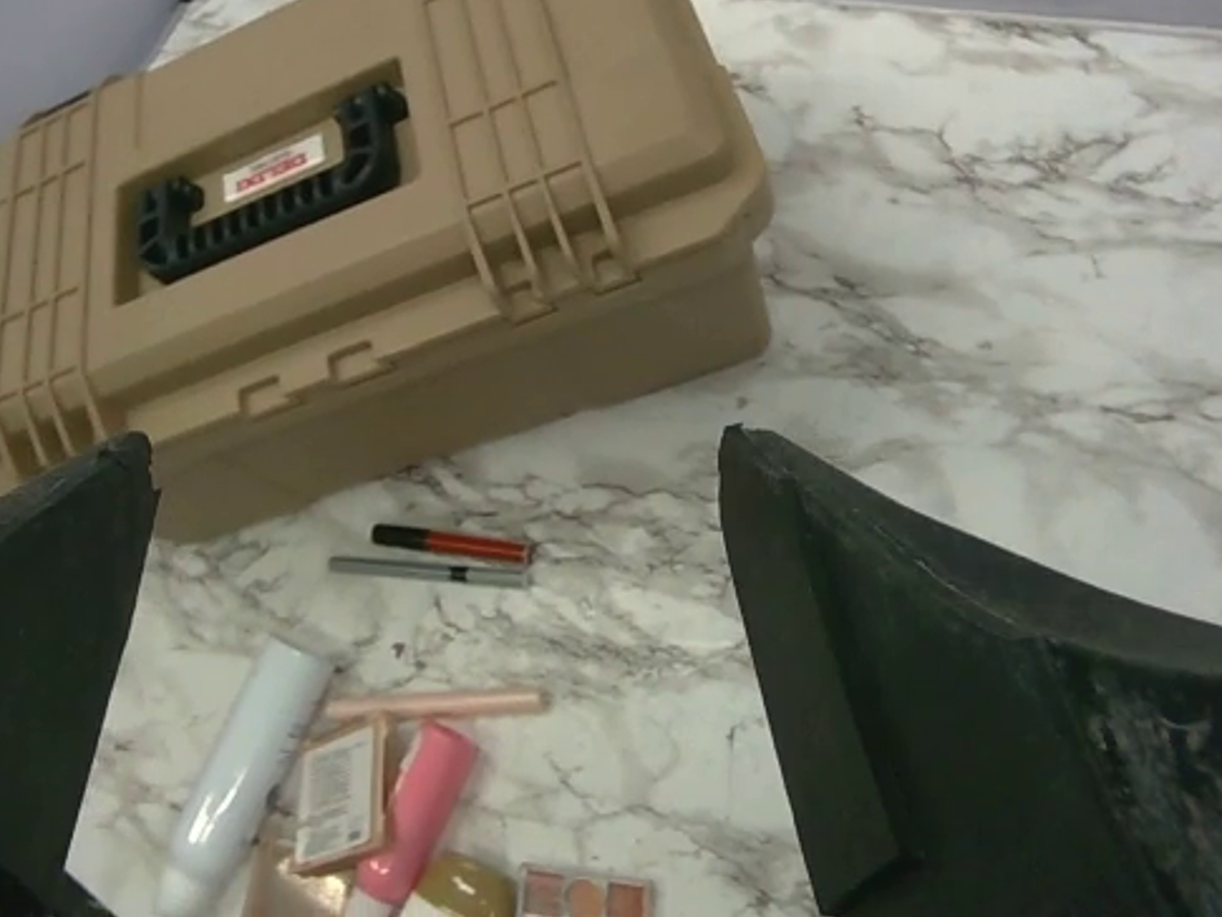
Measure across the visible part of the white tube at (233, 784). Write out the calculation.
Physical size ≈ 3.9 cm
Edges: (204, 770), (267, 801)
Size in the image = √((267 - 204)² + (801 - 770)²) = 70 px
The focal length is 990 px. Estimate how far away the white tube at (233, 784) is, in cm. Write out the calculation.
Distance from the camera = focal length × physical size / size in the image = 990 × 3.9 / 70 = 55.2 cm
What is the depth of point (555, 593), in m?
0.556
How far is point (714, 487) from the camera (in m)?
0.548
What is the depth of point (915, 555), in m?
0.092
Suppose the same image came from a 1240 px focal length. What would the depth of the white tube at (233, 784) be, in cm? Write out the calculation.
Distance from the camera = focal length × physical size / size in the image = 1240 × 3.9 / 70 = 69.1 cm
